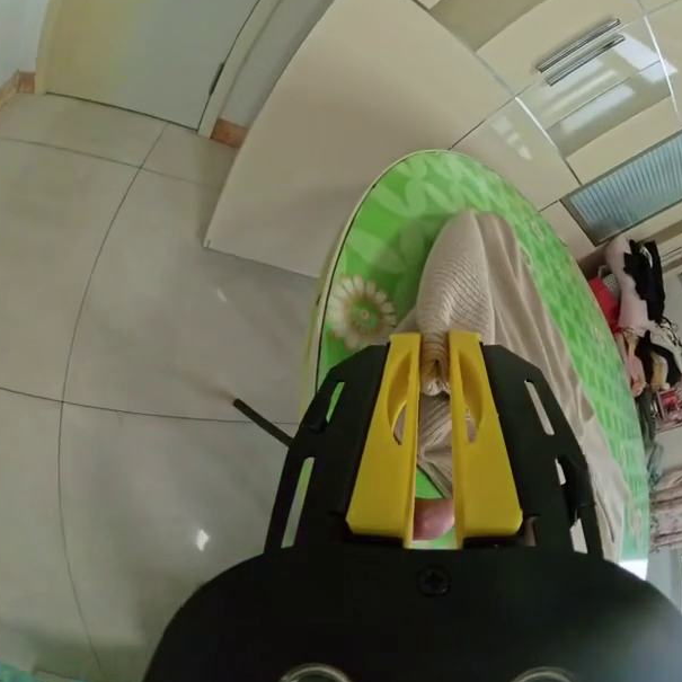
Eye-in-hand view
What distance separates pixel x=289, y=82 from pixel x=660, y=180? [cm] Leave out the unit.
129.2
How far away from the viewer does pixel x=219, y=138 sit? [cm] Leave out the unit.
126.7
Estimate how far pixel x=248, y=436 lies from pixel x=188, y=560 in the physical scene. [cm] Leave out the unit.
42.4
